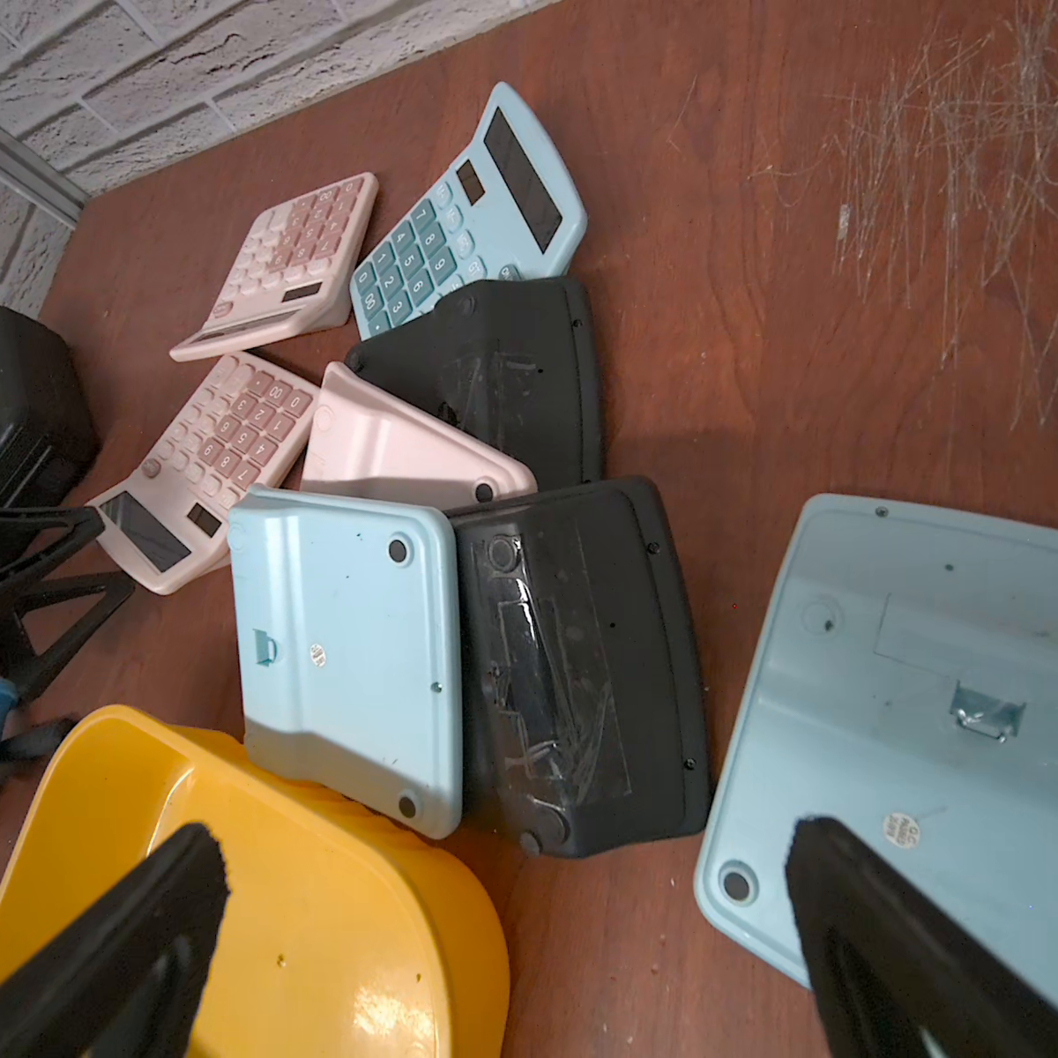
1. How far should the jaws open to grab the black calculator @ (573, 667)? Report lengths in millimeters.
About 84 mm.
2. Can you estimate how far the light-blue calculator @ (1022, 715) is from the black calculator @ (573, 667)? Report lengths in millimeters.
About 125 mm.
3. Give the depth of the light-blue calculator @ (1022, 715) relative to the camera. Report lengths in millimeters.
About 163 mm.
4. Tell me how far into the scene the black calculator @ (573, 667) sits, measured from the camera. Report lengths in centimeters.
About 19.8 cm.
